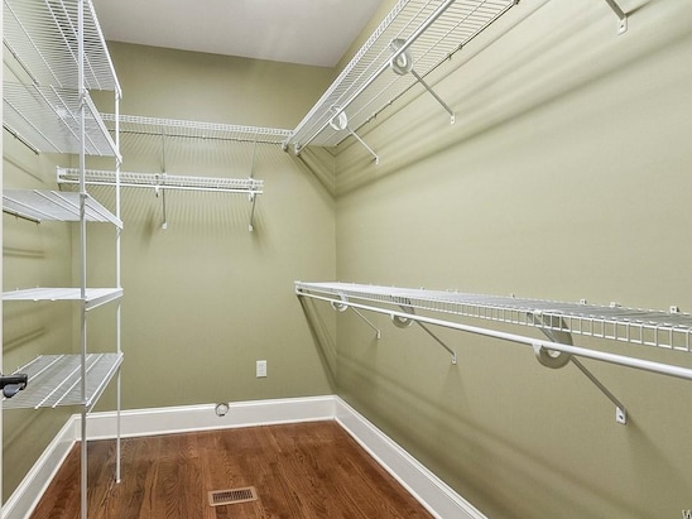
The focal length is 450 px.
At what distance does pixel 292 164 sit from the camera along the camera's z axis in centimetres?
310

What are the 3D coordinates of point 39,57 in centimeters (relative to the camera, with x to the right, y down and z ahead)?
(-126, -83, 185)

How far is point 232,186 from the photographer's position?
2.92 meters

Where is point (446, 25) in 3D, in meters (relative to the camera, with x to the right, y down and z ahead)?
(0.36, -0.85, 1.65)

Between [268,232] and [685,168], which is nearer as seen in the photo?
[685,168]

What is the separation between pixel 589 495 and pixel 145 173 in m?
2.70

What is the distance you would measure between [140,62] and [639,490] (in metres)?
3.14

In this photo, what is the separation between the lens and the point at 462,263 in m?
1.73

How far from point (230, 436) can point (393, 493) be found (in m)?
1.14

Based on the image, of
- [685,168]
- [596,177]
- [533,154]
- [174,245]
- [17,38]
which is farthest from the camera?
[174,245]

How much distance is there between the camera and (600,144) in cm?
117

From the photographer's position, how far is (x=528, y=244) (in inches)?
55.4

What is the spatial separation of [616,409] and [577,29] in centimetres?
99

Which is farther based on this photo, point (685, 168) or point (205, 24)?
point (205, 24)

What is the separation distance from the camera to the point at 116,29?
261cm

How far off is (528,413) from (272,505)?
1204mm

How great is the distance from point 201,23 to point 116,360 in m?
1.89

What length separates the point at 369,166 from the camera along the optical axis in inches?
103

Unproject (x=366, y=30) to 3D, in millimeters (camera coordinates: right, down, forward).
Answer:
(119, -1314, 2614)

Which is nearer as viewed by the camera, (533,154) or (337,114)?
(533,154)

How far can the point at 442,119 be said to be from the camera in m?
1.85

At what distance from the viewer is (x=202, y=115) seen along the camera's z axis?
289cm

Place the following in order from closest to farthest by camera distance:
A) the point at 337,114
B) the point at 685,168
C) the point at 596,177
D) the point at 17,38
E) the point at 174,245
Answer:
the point at 685,168 < the point at 596,177 < the point at 17,38 < the point at 337,114 < the point at 174,245
